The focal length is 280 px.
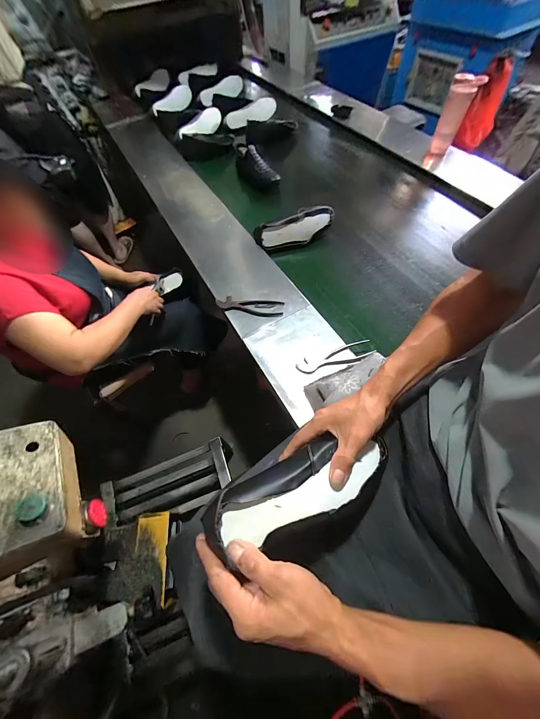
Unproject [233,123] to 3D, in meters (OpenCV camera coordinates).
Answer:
(-0.181, -1.165, 1.359)

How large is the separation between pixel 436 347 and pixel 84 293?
871 millimetres

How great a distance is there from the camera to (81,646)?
42.9 cm

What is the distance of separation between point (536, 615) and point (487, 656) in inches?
3.95

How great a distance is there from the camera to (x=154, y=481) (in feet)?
3.301

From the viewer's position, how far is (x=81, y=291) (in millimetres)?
769

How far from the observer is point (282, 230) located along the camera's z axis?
0.906m

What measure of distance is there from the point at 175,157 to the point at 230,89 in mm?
901

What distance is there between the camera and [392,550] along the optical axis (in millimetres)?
379

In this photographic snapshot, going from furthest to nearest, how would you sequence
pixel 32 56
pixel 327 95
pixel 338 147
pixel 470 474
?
pixel 327 95 → pixel 32 56 → pixel 338 147 → pixel 470 474

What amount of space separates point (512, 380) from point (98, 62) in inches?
99.93

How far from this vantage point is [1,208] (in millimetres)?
619

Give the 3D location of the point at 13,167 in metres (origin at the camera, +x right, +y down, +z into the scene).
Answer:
(-0.563, -0.422, 0.605)

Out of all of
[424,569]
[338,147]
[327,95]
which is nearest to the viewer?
[424,569]

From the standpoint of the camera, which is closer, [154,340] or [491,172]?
[154,340]

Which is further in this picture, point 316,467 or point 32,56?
point 32,56

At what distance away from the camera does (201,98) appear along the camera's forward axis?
148.3cm

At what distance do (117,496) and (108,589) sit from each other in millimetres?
287

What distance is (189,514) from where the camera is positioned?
3.070 ft

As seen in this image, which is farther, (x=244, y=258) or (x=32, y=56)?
(x=32, y=56)

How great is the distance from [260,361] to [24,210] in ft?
2.216

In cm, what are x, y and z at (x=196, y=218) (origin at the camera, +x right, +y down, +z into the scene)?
(-26.2, -50.2, 98.2)

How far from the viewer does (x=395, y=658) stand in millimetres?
245
